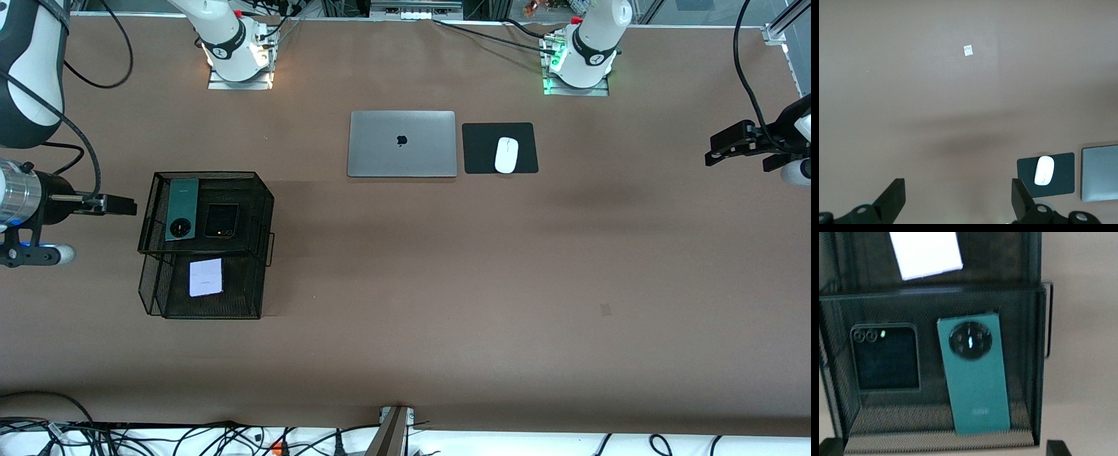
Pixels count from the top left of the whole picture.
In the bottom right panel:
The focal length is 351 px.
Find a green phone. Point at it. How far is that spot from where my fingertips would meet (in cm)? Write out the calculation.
Where the fingertips would meet: pixel (948, 449), depth ≈ 16.4 cm
Green phone: pixel (975, 373), depth ≈ 39.3 cm
Ahead = object depth - fingertip depth = 39.3 - 16.4 = 22.9 cm
Right of the fingertips ≈ 1.6 cm
Down from the fingertips ≈ -0.2 cm
Straight-line distance = sqrt(ahead^2 + right^2 + down^2) = sqrt(22.9^2 + 1.6^2 + (-0.2)^2) = 23.0 cm
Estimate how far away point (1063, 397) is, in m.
0.574
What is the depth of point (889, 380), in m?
0.401
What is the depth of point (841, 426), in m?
0.422
